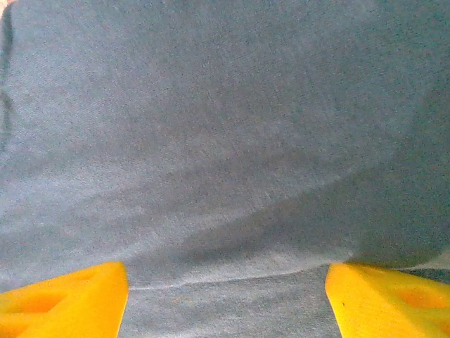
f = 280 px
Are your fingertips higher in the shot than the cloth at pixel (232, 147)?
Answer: no
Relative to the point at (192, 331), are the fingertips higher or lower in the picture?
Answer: higher
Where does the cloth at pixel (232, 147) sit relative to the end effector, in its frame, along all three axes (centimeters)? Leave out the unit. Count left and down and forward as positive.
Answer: (-0.1, -3.7, 2.2)
